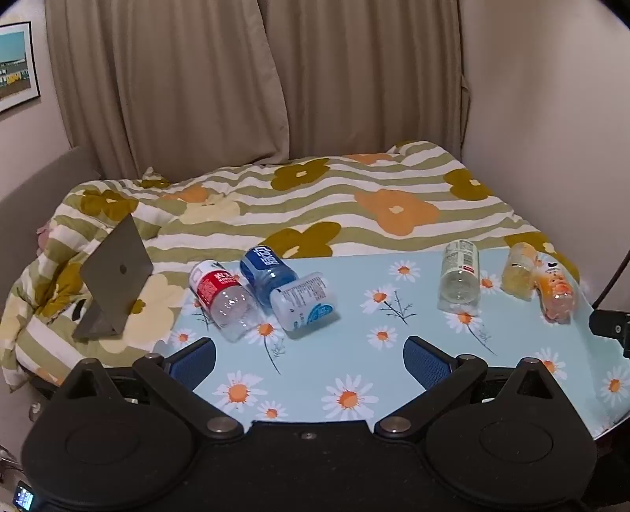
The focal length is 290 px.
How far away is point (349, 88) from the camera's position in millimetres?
1202

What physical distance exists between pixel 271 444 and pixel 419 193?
3.492ft

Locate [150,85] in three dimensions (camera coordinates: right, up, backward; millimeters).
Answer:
(-791, 942, -1087)

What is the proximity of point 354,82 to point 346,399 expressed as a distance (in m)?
1.385

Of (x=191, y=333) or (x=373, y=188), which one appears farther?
(x=373, y=188)

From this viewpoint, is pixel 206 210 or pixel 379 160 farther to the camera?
pixel 379 160

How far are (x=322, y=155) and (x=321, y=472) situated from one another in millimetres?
1534

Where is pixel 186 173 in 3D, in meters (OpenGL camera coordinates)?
(-0.668, 0.544, -1.437)

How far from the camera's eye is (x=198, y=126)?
1.253 metres

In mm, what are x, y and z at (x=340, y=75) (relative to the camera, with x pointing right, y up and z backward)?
(148, 940, -1157)

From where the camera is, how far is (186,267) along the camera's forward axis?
2.710 ft

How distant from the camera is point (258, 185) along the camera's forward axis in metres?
1.163

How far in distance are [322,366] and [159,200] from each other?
3.177 feet

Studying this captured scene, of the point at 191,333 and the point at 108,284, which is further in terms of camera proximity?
the point at 108,284

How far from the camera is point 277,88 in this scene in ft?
3.563

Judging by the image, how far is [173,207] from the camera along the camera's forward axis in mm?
994

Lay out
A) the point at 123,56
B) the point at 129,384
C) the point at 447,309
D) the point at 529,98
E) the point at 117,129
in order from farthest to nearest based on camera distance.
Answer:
the point at 117,129, the point at 123,56, the point at 529,98, the point at 447,309, the point at 129,384

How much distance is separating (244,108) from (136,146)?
658mm

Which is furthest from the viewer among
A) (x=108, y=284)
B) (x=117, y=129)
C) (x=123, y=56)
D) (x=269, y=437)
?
(x=117, y=129)

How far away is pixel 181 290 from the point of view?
743 millimetres

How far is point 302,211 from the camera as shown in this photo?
953mm

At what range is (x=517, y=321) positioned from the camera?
349mm

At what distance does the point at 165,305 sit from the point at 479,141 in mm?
1440
